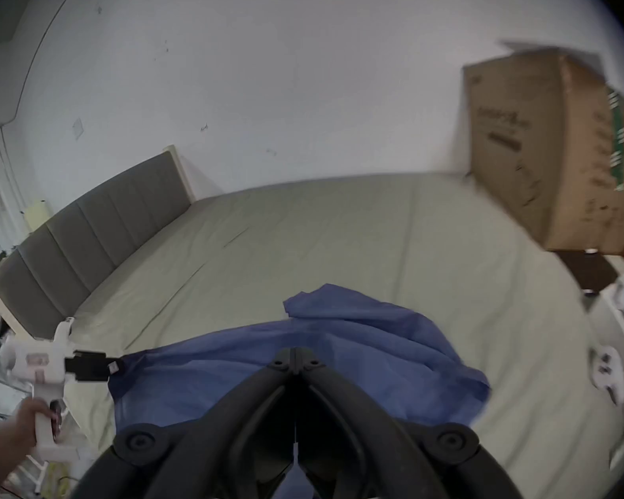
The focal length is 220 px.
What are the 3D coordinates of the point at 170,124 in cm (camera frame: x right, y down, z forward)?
(-79.1, -73.3, 98.8)

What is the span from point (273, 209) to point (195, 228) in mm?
334

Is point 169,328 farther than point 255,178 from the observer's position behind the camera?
No

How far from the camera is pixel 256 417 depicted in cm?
5.7

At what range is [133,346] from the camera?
357 mm

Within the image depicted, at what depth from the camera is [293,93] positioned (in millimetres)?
833

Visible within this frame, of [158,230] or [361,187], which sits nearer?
[361,187]

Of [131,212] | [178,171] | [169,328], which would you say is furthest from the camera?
[178,171]

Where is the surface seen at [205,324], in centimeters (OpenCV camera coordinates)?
(-20.8, 14.8, 39.4)

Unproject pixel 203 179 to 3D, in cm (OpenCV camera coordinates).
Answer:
(-62.7, -41.7, 116.7)

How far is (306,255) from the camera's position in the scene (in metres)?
0.530

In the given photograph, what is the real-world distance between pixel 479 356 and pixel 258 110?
3.756 feet

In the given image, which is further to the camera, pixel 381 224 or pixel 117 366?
pixel 381 224

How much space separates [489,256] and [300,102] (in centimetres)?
90.9

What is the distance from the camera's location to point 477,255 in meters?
0.421

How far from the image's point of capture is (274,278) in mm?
479

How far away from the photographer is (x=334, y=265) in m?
0.480

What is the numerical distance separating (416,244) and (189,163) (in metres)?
1.245

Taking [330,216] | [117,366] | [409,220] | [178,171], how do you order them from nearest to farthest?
[117,366] → [409,220] → [330,216] → [178,171]

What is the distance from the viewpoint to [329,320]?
343mm

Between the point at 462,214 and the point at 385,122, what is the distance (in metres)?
0.524

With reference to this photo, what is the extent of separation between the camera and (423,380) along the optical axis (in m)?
0.225

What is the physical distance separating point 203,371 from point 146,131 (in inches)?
58.20
